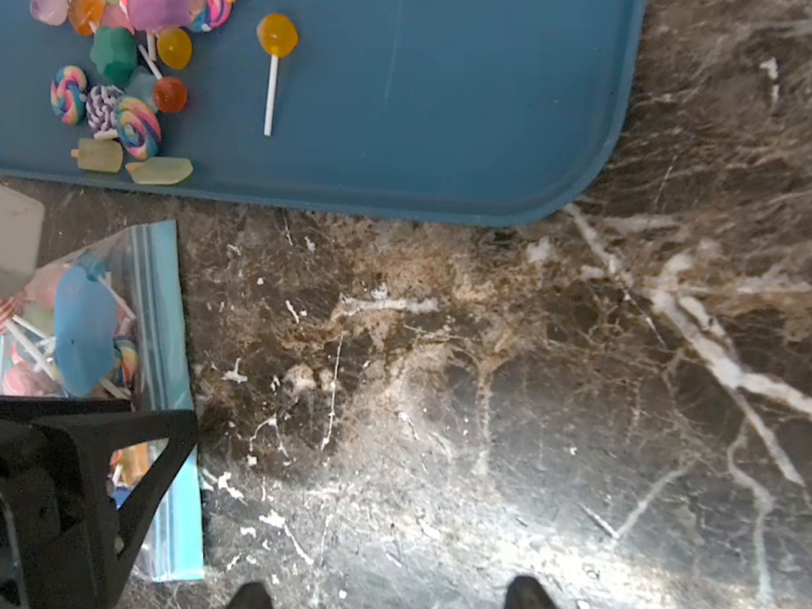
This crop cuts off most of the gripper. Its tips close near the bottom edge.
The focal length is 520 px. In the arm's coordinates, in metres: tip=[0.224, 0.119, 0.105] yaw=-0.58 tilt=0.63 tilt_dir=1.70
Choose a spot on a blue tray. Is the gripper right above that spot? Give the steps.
Blue tray: pixel (469, 15)
Where the gripper would land: (507, 465)
Offset right in the image ~ -0.012 m
Offset up in the image ~ 0.146 m
Image right, in the arm's axes = (cos(yaw), sin(yaw)) = (cos(-0.58), sin(-0.58)) = (0.836, -0.548)
Image up, in the arm's axes = (-sin(yaw), cos(yaw)) = (0.548, 0.836)
Move = offset right * image right + offset up * image up = -0.012 * (0.836, -0.548) + 0.146 * (0.548, 0.836) = (0.070, 0.129) m
Target = tip + move = (0.224, 0.119) + (0.070, 0.129) = (0.294, 0.248) m
Distance to move = sqrt(0.070**2 + 0.129**2) = 0.147 m
Lined up (within 0.02 m)? 0.147 >= 0.02, so no
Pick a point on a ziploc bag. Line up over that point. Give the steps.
Ziploc bag: pixel (97, 312)
Where the gripper would land: (507, 465)
Offset right in the image ~ -0.207 m
Offset up in the image ~ 0.049 m
Image right, in the arm's axes = (cos(yaw), sin(yaw)) = (cos(-0.58), sin(-0.58)) = (0.836, -0.548)
Image up, in the arm's axes = (-sin(yaw), cos(yaw)) = (0.548, 0.836)
Move = offset right * image right + offset up * image up = -0.207 * (0.836, -0.548) + 0.049 * (0.548, 0.836) = (-0.146, 0.154) m
Target = tip + move = (0.224, 0.119) + (-0.146, 0.154) = (0.078, 0.273) m
Distance to move = sqrt((-0.146)**2 + 0.154**2) = 0.212 m
Lined up to begin with (within 0.02 m)? 0.212 >= 0.02, so no
